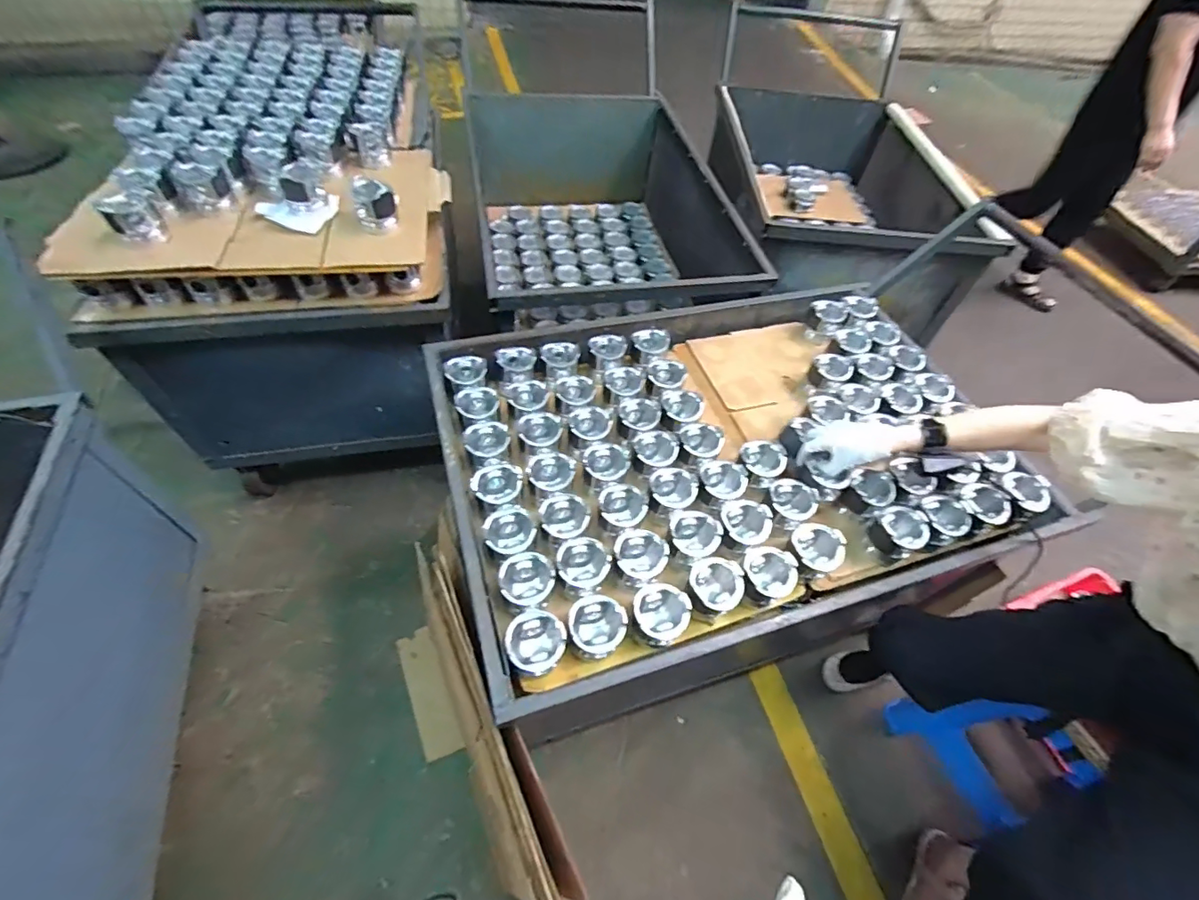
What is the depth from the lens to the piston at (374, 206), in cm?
106.3
